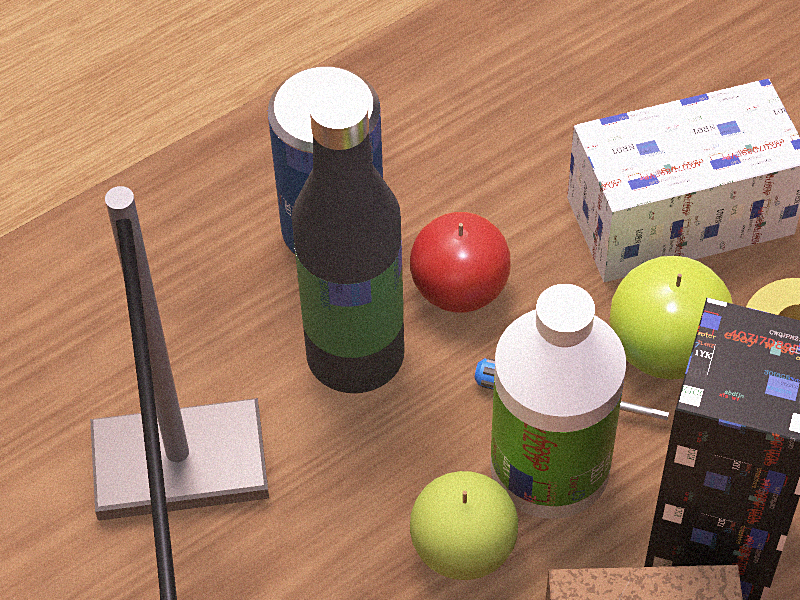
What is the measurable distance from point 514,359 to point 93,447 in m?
0.266

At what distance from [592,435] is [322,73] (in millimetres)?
275

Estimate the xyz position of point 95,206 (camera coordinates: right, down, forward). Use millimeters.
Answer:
(-196, -60, 1224)

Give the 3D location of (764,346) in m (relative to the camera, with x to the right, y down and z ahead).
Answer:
(0.178, 0.023, 0.929)

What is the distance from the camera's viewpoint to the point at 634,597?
0.988 metres

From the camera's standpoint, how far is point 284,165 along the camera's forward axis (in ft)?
3.679

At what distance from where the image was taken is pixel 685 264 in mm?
1112

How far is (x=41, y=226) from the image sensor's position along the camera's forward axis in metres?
1.216

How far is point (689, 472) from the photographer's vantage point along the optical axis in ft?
3.128

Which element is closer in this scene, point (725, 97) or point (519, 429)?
point (519, 429)

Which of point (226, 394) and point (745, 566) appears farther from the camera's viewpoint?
point (226, 394)

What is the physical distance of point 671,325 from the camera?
1.092 m

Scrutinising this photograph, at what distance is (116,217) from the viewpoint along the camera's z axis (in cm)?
90.5

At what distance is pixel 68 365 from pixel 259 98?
0.775 ft

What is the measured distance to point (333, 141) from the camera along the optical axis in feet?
3.176

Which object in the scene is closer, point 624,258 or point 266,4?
point 624,258

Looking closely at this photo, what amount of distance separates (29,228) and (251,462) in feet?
0.776

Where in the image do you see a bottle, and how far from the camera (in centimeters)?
(556, 405), 99.5 centimeters
